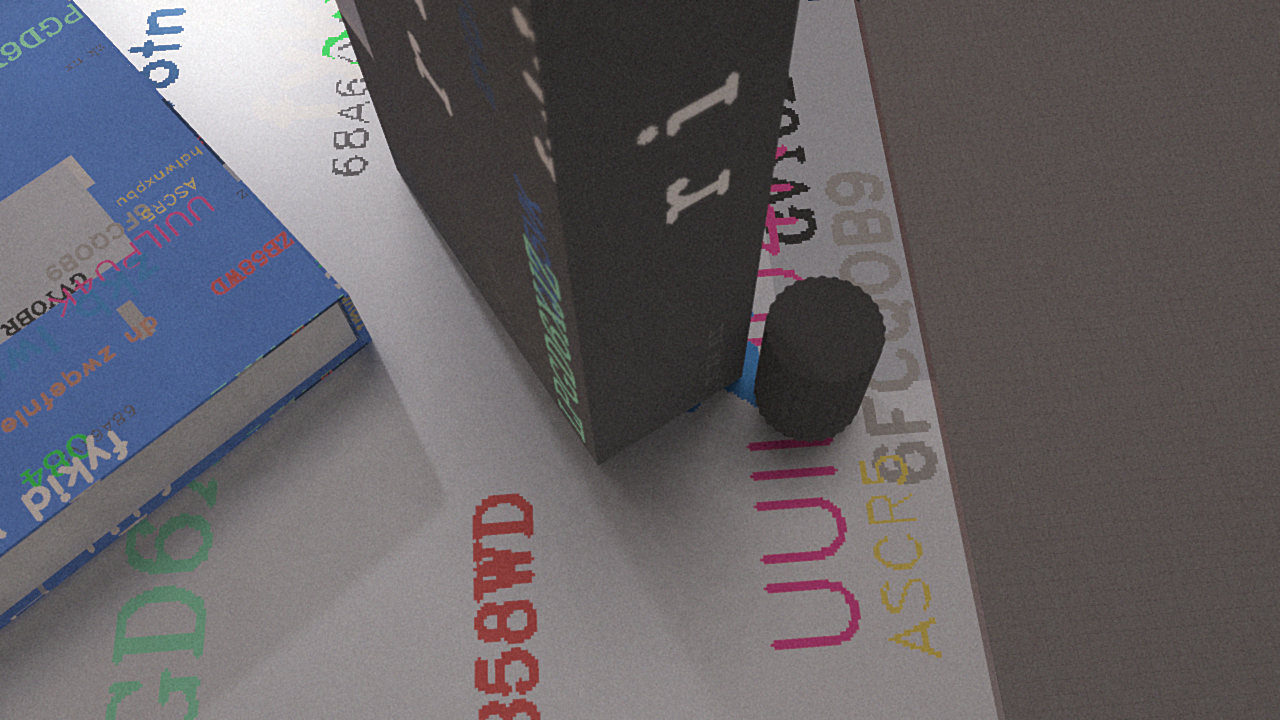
<question>I'd like the distance from the camera to the spot at (552,303).
[1] 40.5 centimetres
[2] 18.8 centimetres</question>
<answer>2</answer>
<question>what is distance of the cap located at (817,357) to the camera
[1] 21.6 centimetres
[2] 92.6 centimetres
[3] 44.7 centimetres
[4] 191.9 centimetres</question>
<answer>1</answer>
<question>How far is the spot at (39,112) from me, looking through this camera?
[1] 25.3 centimetres
[2] 12.0 centimetres</question>
<answer>1</answer>
<question>How far is the spot at (237,410) from where the picture was taken?
[1] 49.5 centimetres
[2] 23.8 centimetres</question>
<answer>2</answer>
<question>Tell me the distance from the viewpoint to the spot at (556,685).
[1] 22.1 centimetres
[2] 7.1 centimetres
[3] 4.0 centimetres
[4] 12.5 centimetres</question>
<answer>1</answer>
